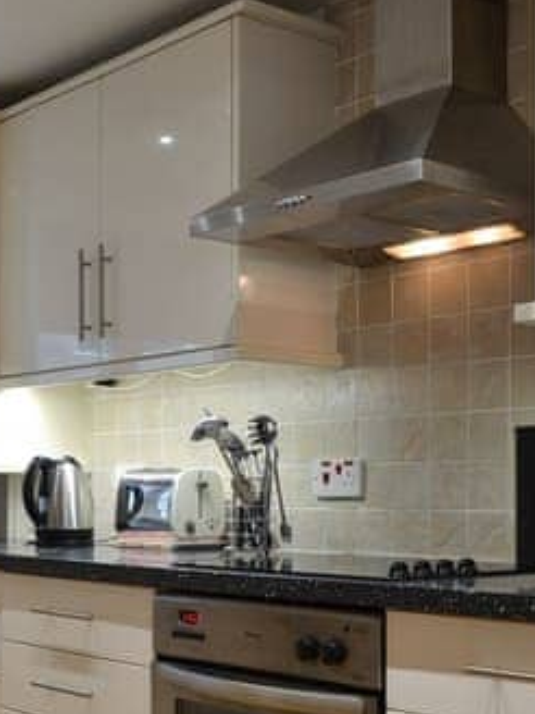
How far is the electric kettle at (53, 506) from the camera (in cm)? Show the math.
Edge pixels: (58, 456), (57, 546)
True span ≈ 24.9 cm
Span in pixels = √((58 − 57)² + (546 − 456)²) = 90 px
Focal length ≈ 1250 px
Depth = focal length × true span / span in pixels = 1250 × 24.9 / 90 = 345.8 cm
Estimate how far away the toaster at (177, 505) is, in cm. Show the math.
Edge pixels: (115, 504), (226, 504)
True span ≈ 29.3 cm
Span in pixels = 226 − 115 = 111 px
Depth = focal length × true span / span in pixels = 1250 × 29.3 / 111 = 330.0 cm
